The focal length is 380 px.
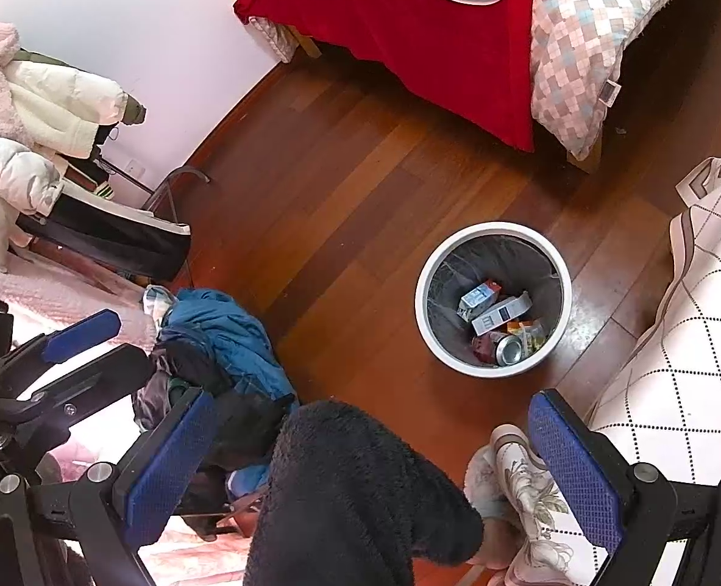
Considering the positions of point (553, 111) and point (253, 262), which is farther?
point (253, 262)

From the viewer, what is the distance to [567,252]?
0.782 m

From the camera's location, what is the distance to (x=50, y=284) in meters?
0.571

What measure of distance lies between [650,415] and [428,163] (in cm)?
93.2

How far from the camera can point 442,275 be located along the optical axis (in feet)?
2.137

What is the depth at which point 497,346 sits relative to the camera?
666 millimetres

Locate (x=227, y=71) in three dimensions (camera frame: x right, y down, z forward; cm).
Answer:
(-64.3, -104.6, 147.8)

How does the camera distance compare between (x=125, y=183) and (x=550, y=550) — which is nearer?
(x=550, y=550)

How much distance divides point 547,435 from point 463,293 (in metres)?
0.641

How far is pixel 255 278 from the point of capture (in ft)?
3.963

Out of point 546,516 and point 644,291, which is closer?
point 546,516

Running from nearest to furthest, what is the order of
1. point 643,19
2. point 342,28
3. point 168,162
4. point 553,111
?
point 643,19, point 553,111, point 342,28, point 168,162

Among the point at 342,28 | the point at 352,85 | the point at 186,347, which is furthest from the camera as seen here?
the point at 352,85

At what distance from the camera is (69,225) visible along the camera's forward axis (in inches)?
26.49

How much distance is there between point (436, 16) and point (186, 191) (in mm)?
1426

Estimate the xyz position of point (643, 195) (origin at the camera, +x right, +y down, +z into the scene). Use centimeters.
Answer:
(70.7, -24.0, 72.0)

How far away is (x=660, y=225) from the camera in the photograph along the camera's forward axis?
679 mm

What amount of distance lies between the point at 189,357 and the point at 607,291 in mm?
955

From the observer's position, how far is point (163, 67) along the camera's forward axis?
1.270 metres

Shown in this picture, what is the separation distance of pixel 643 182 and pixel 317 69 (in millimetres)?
1431

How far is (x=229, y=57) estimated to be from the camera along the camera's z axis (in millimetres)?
1437

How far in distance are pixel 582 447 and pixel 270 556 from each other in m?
0.388

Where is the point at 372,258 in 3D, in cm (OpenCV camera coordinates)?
(3.3, -9.3, 102.5)
